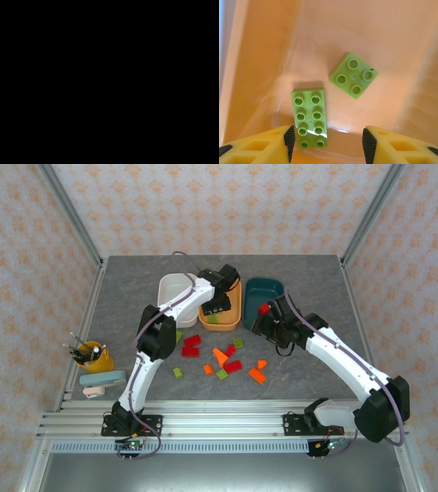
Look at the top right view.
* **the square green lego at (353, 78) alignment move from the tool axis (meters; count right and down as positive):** +0.021, -0.025
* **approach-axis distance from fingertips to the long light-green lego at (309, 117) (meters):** 0.035
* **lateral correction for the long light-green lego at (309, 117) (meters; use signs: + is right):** -0.019
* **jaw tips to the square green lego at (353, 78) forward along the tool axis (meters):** 0.037
